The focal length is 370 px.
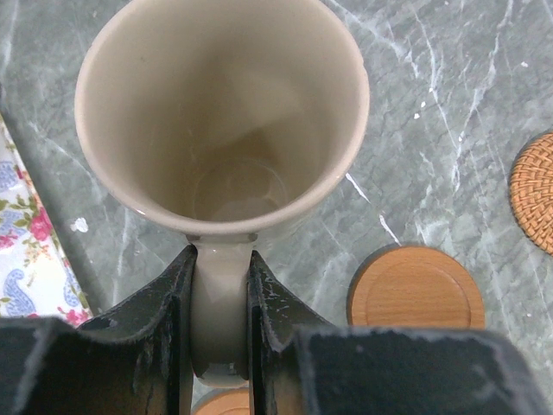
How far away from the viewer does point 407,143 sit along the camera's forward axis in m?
0.283

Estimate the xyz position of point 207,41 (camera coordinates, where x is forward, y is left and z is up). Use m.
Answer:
(0.135, 0.025, 0.061)

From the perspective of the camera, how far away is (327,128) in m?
0.137

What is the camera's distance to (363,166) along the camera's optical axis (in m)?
0.278

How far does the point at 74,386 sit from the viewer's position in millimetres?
31

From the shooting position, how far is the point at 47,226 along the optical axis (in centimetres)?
25.0

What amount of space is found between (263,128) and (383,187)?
0.133 meters

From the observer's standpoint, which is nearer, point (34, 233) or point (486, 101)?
point (34, 233)

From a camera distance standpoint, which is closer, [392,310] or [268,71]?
[268,71]

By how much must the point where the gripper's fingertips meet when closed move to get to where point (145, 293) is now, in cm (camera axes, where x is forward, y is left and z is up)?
(-5.8, 1.2, -0.3)

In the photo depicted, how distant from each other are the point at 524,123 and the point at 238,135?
231 mm

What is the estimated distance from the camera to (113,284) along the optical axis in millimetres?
251

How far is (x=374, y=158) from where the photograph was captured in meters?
0.280

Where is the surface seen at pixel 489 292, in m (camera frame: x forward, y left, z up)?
(0.271, -0.146, -0.059)

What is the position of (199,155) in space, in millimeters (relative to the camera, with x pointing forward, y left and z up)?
(182, 38, 26)

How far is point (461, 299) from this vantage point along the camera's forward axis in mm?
262

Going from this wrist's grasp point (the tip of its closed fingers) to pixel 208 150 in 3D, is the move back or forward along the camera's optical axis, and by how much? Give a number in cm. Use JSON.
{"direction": "forward", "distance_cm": 3.6}

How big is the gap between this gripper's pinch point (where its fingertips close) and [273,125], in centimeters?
6.3

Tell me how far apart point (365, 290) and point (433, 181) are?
0.094 m

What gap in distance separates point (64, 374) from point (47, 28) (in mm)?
334

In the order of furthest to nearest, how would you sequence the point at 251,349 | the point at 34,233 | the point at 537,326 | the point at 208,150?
1. the point at 537,326
2. the point at 34,233
3. the point at 208,150
4. the point at 251,349

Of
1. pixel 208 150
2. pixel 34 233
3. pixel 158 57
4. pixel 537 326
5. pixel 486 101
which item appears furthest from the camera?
pixel 486 101

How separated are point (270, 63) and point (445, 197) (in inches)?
7.44

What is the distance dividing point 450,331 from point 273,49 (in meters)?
0.123

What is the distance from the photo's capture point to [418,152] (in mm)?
283

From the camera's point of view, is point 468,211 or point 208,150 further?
point 468,211

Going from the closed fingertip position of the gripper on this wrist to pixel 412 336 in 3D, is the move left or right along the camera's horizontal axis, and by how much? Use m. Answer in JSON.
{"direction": "right", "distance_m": 0.033}
